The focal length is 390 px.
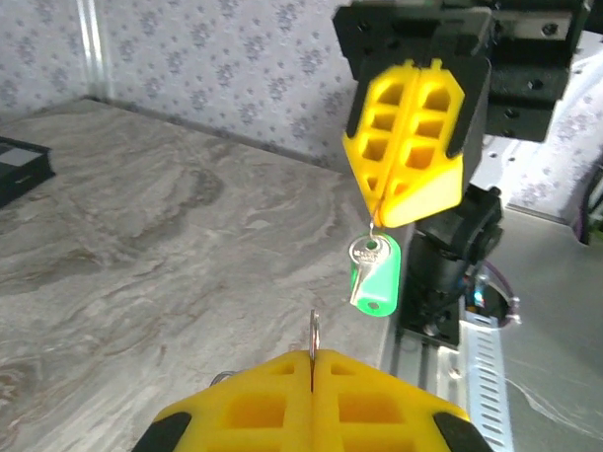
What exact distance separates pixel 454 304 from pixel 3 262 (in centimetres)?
51.6

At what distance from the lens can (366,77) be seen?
166mm

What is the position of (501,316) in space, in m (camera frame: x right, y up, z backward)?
(0.249, -0.113, -0.476)

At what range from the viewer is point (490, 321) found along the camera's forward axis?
1.533 ft

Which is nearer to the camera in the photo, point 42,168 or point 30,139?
point 42,168

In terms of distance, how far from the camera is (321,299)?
0.450 metres

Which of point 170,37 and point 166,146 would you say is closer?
point 166,146

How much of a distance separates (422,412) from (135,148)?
2.321 feet

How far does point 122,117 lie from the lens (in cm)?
77.4

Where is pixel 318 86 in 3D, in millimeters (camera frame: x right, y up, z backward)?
(32, 267, -742)

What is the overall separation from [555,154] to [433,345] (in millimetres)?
460

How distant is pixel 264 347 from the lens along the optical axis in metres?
0.384

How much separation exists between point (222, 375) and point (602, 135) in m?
0.691

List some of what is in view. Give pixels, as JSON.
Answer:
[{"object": "keyring", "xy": [373, 269]}]

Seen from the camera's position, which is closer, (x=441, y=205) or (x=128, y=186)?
(x=441, y=205)

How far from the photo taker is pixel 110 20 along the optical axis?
0.808 m

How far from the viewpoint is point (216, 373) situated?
35.4 cm

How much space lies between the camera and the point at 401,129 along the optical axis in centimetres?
15.5
